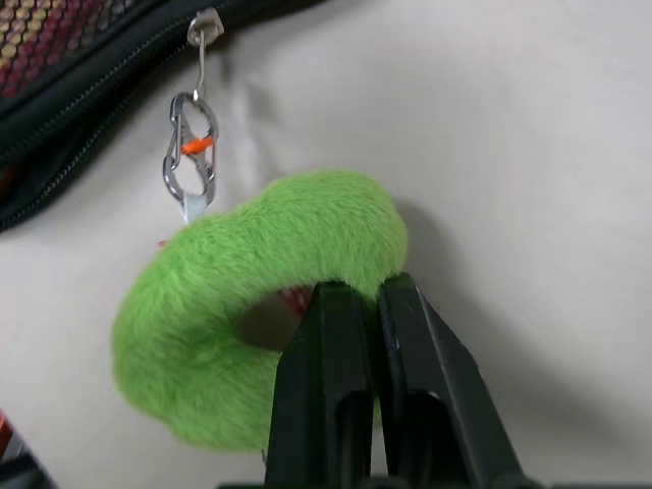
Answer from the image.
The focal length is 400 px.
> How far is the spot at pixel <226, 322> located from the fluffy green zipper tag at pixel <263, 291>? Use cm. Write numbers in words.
One centimetre.
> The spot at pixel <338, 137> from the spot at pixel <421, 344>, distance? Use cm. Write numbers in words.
Seven centimetres.
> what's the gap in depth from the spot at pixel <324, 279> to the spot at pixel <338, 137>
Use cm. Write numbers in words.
Four centimetres.
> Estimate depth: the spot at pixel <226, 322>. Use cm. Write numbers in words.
Nine centimetres.
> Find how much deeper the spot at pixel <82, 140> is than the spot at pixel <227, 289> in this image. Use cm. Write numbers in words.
Five centimetres.
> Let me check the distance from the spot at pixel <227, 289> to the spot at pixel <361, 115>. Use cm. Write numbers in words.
Seven centimetres.
